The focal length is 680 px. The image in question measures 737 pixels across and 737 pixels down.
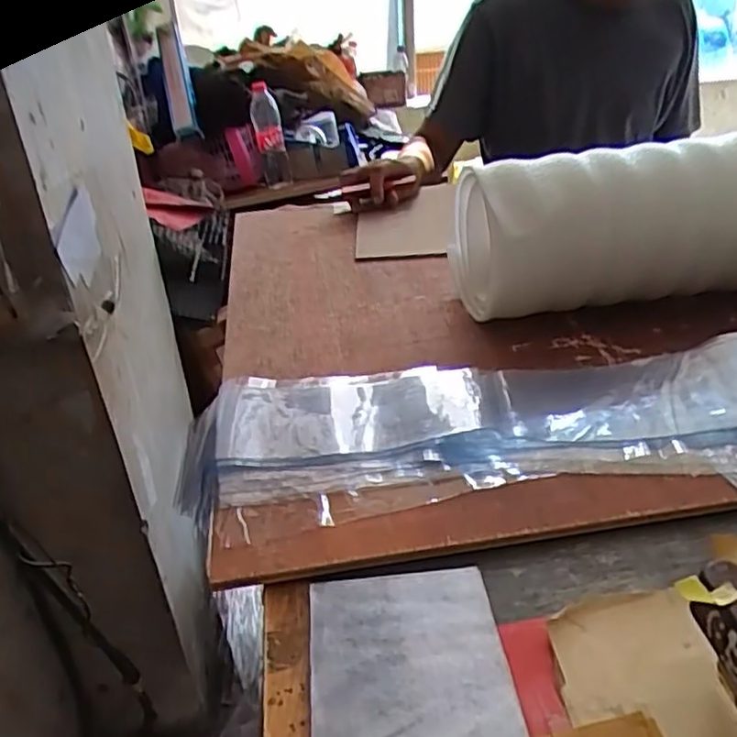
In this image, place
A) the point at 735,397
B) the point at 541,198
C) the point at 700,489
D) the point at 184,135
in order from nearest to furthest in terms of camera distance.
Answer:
1. the point at 700,489
2. the point at 735,397
3. the point at 541,198
4. the point at 184,135

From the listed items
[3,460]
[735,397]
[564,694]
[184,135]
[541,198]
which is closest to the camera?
[564,694]

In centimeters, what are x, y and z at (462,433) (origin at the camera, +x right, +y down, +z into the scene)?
(6.9, 4.7, 49.8)

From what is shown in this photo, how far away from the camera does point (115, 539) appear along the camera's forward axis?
3.192 feet

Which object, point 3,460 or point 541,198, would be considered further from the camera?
point 3,460

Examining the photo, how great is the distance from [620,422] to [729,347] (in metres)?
0.116

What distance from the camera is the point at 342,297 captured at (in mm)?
754

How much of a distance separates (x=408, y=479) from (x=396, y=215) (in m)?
0.607

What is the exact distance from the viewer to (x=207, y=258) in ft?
4.496

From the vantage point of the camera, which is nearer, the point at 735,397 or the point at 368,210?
the point at 735,397

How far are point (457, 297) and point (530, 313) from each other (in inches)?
3.34

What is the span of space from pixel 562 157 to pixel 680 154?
0.359ft

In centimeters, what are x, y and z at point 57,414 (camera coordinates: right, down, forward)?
(-39.4, 5.9, 86.3)

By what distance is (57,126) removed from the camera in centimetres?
79.3

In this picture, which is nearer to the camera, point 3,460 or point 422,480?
point 422,480

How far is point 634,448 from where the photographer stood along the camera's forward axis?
0.493 metres

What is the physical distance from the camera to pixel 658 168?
0.632 meters

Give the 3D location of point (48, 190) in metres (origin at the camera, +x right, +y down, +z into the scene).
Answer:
(-0.356, -0.198, 0.758)

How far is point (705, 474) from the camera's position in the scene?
46.8cm

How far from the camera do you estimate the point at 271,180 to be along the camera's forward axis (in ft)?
4.991

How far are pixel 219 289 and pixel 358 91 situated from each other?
28.06 inches

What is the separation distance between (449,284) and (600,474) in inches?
13.43

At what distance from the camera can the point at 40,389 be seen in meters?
0.834
